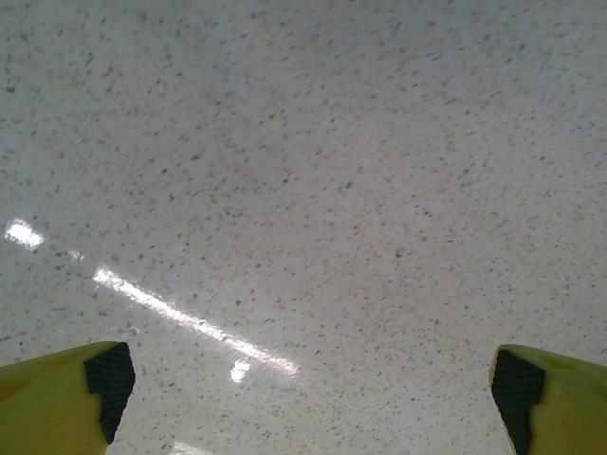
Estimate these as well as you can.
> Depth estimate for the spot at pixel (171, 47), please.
7.4 in
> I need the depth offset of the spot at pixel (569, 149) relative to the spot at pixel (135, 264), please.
1.9 in
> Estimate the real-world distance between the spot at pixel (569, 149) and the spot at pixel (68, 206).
13.1 in
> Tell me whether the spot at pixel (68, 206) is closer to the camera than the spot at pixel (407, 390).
yes
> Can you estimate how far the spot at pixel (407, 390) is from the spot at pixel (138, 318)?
8.5 in
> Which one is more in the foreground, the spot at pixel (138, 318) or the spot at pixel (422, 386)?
the spot at pixel (138, 318)
